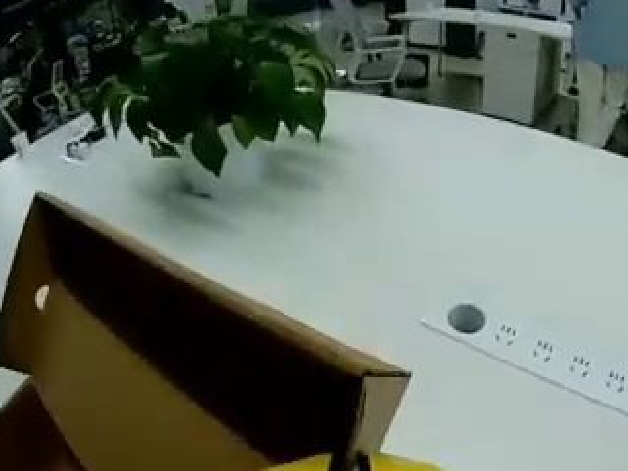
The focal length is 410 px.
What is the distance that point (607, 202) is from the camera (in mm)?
535

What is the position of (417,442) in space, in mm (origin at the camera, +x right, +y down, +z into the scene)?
(82, 166, 295)

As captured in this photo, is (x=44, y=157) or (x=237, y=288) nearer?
(x=237, y=288)

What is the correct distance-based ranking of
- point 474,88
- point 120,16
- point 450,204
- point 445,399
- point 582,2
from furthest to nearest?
point 120,16, point 474,88, point 582,2, point 450,204, point 445,399

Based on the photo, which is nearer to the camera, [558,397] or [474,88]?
[558,397]

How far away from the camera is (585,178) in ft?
1.951

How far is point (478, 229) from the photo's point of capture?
51.4 centimetres

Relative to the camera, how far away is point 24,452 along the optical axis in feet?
0.886

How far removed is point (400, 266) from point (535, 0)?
5339mm

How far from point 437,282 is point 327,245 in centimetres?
14.9

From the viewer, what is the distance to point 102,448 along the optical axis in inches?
7.95

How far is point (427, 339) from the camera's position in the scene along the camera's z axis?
1.254 feet

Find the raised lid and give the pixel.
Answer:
(190, 372)

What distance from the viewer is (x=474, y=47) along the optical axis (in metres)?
4.031

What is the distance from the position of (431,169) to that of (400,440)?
18.52 inches

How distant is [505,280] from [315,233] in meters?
0.249

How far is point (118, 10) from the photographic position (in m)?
4.959

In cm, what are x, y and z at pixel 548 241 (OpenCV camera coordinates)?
(30.4, 0.2, 47.7)
